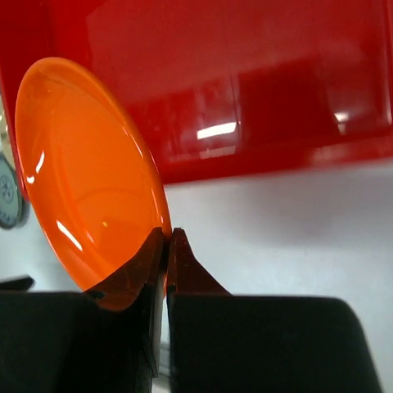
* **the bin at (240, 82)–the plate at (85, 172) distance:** 17.8 cm.
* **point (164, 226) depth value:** 13.8 cm.
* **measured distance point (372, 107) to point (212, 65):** 14.6 cm.
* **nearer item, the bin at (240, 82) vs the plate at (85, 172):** The plate.
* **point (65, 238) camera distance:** 21.5 cm.
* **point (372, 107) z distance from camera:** 24.1 cm.
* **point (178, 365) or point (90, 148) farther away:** Point (90, 148).
